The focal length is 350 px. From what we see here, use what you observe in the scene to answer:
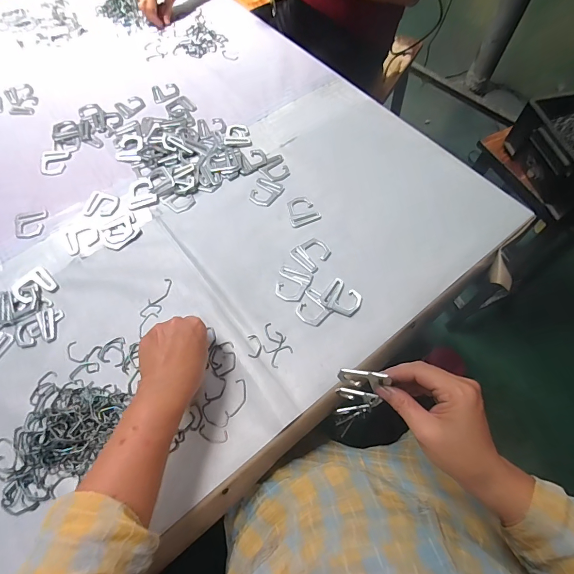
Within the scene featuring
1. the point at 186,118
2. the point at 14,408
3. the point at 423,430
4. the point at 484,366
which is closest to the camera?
the point at 423,430

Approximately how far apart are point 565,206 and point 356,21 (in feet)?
2.08

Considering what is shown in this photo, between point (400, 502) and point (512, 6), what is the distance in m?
1.89

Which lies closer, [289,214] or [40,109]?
[289,214]

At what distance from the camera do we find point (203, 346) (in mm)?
398

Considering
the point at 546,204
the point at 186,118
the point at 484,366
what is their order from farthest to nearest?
the point at 484,366, the point at 546,204, the point at 186,118

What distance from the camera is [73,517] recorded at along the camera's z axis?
282 mm

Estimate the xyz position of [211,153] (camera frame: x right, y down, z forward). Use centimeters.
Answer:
(-13.1, -23.2, 61.5)

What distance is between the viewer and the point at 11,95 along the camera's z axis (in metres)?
0.71

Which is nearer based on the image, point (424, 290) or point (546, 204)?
point (424, 290)

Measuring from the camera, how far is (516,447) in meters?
1.13

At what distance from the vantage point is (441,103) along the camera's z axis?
1.67 meters

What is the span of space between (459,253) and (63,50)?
90.8 cm

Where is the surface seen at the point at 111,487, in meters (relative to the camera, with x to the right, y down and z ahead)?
(-0.147, 0.168, 0.299)

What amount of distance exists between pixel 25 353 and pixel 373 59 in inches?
39.43

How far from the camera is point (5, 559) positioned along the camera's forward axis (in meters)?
0.38

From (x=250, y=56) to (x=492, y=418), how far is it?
128.8 centimetres

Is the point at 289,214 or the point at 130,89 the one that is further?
the point at 130,89

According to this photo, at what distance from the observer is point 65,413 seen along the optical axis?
429mm

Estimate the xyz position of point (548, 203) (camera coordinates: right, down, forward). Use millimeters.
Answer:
(543, -173, 728)

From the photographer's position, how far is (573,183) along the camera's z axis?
2.157 feet

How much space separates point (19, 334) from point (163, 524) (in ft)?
1.04

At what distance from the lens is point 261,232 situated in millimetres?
545
